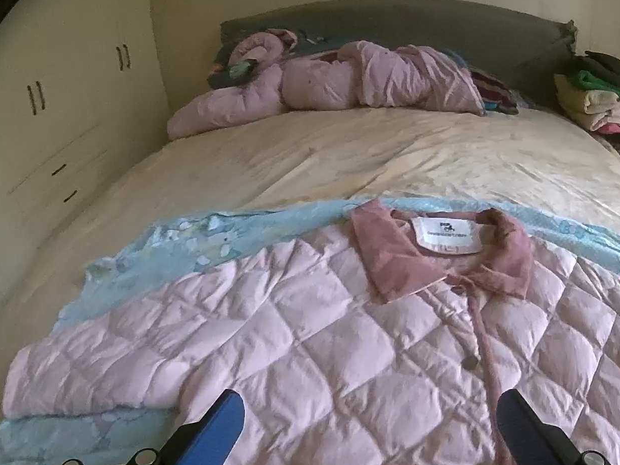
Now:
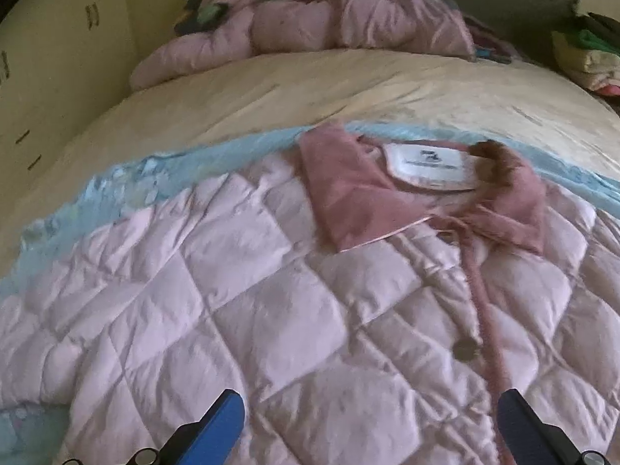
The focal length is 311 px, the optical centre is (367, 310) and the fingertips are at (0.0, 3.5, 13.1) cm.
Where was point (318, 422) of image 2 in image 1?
[380, 407]
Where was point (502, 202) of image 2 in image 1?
[499, 261]
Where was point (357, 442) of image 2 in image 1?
[404, 418]
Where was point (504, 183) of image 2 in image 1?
[501, 246]
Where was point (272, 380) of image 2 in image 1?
[349, 383]
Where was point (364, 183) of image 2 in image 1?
[401, 253]
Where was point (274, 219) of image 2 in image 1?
[338, 278]
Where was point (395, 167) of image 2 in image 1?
[422, 238]
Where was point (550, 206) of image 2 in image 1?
[537, 260]
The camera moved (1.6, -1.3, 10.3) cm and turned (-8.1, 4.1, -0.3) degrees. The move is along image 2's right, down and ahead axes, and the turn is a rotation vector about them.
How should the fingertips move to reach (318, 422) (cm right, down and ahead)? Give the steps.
In image 1: (380, 407)
Lens distortion: small
With the camera's turn undone = (380, 407) rotated by (8.1, -4.1, 0.3) degrees = (357, 360)
Shift in y = 360 - 422 = -62 px
Pixels from centre = 360 - 310 = 50 px
Depth = (focal length * move down - pixels from centre * move ahead) / shift = (311 * (-1.3) - 50 * 10.3) / (-62) = (-404.3 - 515) / (-62) = -919.3 / (-62) = 14.8 cm
Right of the camera ~ -2.4 cm
Down from the camera ~ 5.6 cm
From the fingertips = (right, down, depth) - fingertips = (-2.4, 5.6, 14.8) - (0.0, 3.5, 13.1) = (-2.4, 2.1, 1.7) cm
Between the fingers? no
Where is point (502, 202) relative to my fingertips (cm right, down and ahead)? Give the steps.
In image 1: (499, 261)
Lens distortion: too large to triangulate
Estimated depth ~ 22.9 cm
Right of the camera ~ 11.2 cm
Down from the camera ~ -9.0 cm
From the fingertips = (right, down, depth) - fingertips = (11.2, -9.0, 22.9) - (0.0, 3.5, 13.1) = (11.2, -12.5, 9.8) cm
Between the fingers? no
